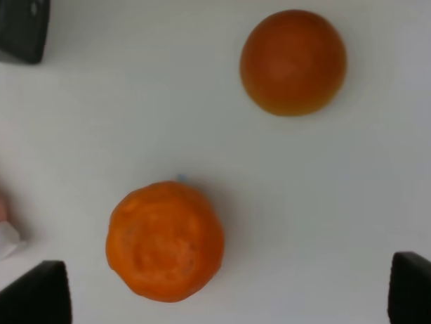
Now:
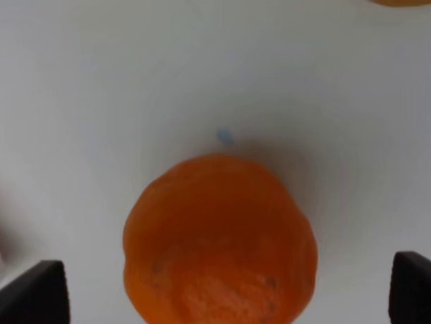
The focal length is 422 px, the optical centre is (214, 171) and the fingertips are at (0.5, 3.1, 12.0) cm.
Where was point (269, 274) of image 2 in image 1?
[192, 242]
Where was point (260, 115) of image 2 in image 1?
[203, 166]
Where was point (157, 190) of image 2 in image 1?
[135, 193]
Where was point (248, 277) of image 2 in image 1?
[180, 243]
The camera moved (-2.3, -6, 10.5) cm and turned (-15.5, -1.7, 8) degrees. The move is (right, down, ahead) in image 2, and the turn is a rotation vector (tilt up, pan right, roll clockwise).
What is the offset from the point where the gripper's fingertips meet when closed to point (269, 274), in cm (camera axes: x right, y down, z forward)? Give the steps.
In image 1: (192, 242)
Lens distortion: small
With the camera's turn undone = (192, 242) rotated by (15.5, 1.7, -8) degrees = (207, 129)
Parallax in y = 129 - 274 = -145 px
Pixels from centre = 129 - 171 = -42 px
Depth = (focal length * move down - pixels from centre * move ahead) / parallax = (422 * (-6) - (-42) * 10.5) / (-145) = (-2532 - (-441)) / (-145) = -2091 / (-145) = 14.4 cm
Right of the camera = (x - centre x) * depth / focal length = (269 - 214) * 14.4 / 422 = 1.9 cm
Down from the camera = (y - centre y) * depth / focal length = (274 - 171) * 14.4 / 422 = 3.5 cm
Offset = (right, down, depth) - fingertips = (1.9, 3.5, 14.4) - (0.5, 3.1, 12.0) = (1.4, 0.4, 2.4) cm
Between the fingers? no
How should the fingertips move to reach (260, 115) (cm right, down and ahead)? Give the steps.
In image 1: (203, 166)
Lens distortion: small
With the camera's turn undone = (203, 166) rotated by (15.5, 1.7, -8) degrees = (207, 50)
Parallax in y = 50 - 115 = -65 px
Pixels from centre = 50 - 171 = -121 px
Depth = (focal length * move down - pixels from centre * move ahead) / parallax = (422 * (-6) - (-121) * 10.5) / (-65) = (-2532 - (-1270.5)) / (-65) = -1261.5 / (-65) = 19.4 cm
Right of the camera = (x - centre x) * depth / focal length = (260 - 214) * 19.4 / 422 = 2.1 cm
Down from the camera = (y - centre y) * depth / focal length = (115 - 171) * 19.4 / 422 = -2.6 cm
Offset = (right, down, depth) - fingertips = (2.1, -2.6, 19.4) - (0.5, 3.1, 12.0) = (1.6, -5.7, 7.4) cm
Between the fingers? no
